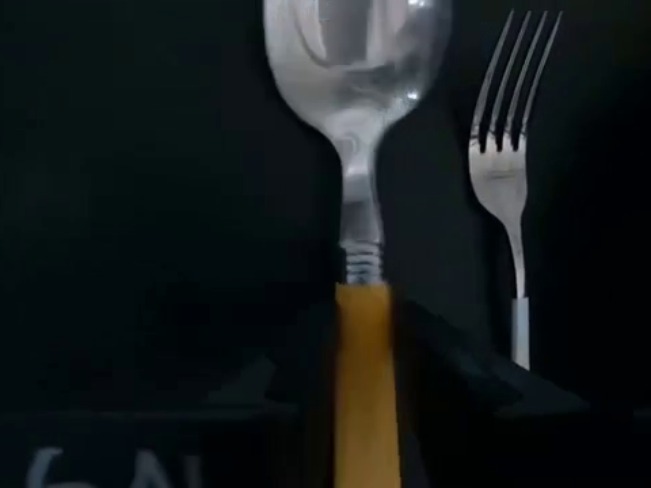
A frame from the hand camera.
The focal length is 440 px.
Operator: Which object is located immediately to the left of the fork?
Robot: The spoon
Operator: How far from the camera would you say the spoon located at [362, 204] is?
Robot: Estimated at 4.3 inches.
Operator: Estimate the distance between the camera and the fork located at [509, 176].
Robot: Maybe 5.1 inches.
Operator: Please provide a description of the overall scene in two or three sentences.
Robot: Two metal utensils, a spoon with a yellow-orange handle and a fork with a pale handle, appear against a very dark background. The spoon is near the centre and extends beyond the top and bottom of the view, while the fork is at the right. Some partly visible pale markings appear at the lower left.
Operator: is the surface at [86, 64] closer than 6.4 inches to the camera
Robot: Yes
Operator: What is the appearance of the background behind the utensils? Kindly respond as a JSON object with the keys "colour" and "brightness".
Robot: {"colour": "black", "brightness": "dark"}
Operator: Am I right that the surface at [415, 407] is closer to the camera than the surface at [543, 382], or not?
Robot: No
